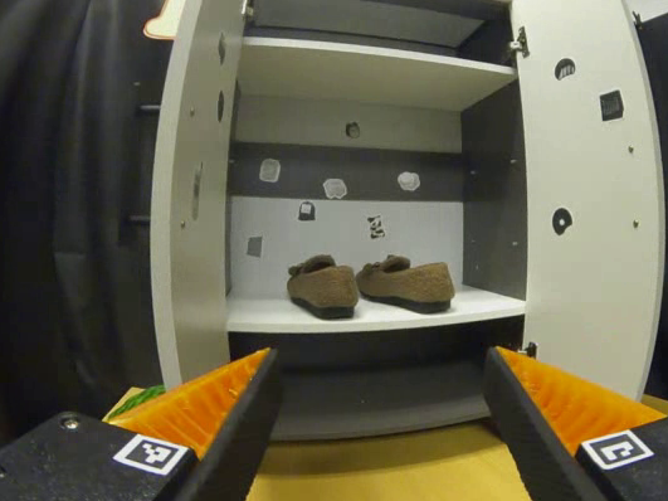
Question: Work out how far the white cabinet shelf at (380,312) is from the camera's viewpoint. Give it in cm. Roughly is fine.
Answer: Somewhere near 61 centimeters.

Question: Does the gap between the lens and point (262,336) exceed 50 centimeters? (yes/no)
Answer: yes

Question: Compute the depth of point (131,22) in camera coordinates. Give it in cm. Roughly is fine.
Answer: That's 73 centimeters.

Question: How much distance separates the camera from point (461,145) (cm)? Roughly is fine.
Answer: It's about 83 centimeters away.

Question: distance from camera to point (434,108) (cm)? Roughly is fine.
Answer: 81 centimeters from the camera.

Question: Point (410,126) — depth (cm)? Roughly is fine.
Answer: About 81 centimeters from the camera.

